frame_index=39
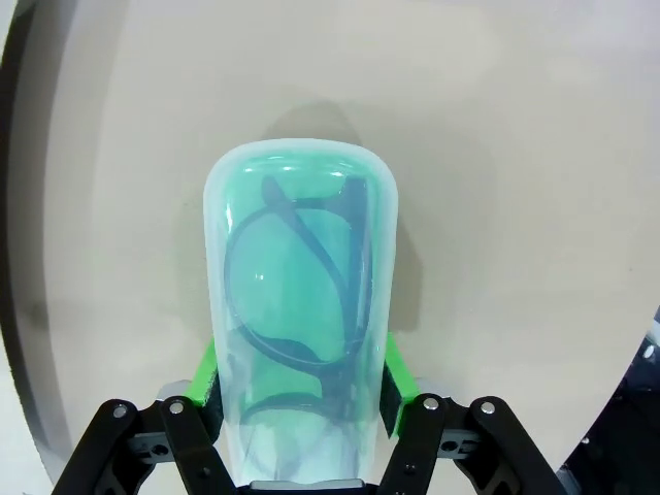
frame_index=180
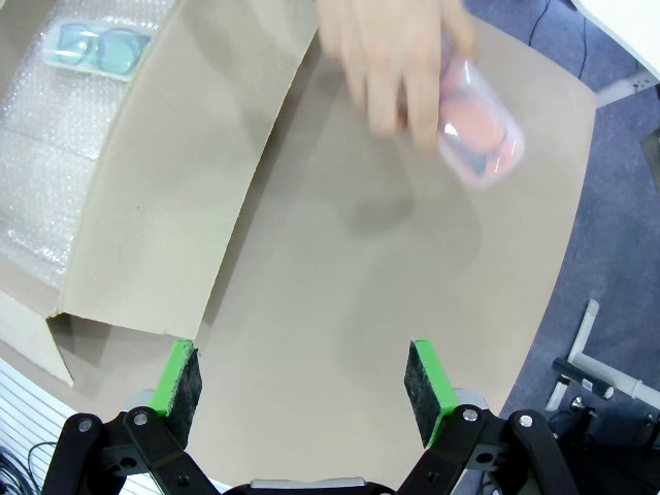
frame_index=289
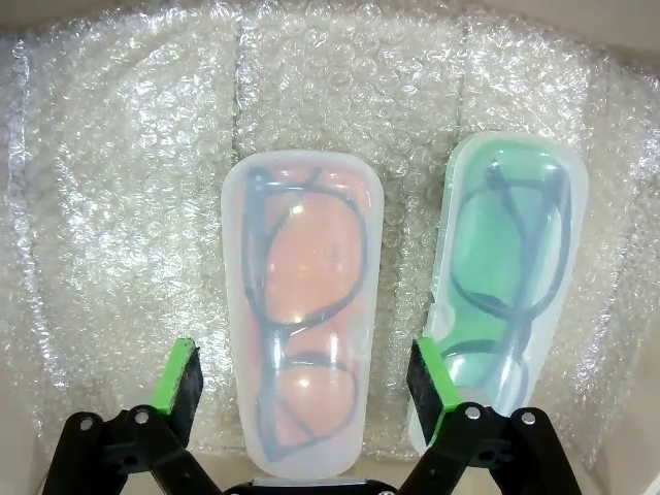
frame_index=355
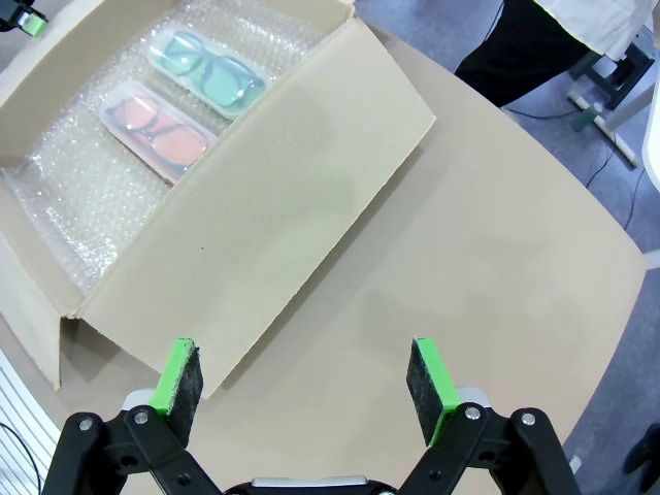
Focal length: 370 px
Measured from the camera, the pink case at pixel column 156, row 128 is 35cm away.
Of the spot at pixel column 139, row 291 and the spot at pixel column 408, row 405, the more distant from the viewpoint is the spot at pixel column 408, row 405.
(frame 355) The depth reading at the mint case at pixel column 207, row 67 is 34cm.
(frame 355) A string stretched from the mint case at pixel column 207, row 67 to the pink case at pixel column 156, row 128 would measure 9cm.
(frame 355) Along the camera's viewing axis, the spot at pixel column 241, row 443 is 31cm out.
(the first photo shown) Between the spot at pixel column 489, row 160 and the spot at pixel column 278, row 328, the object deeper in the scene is the spot at pixel column 489, row 160.
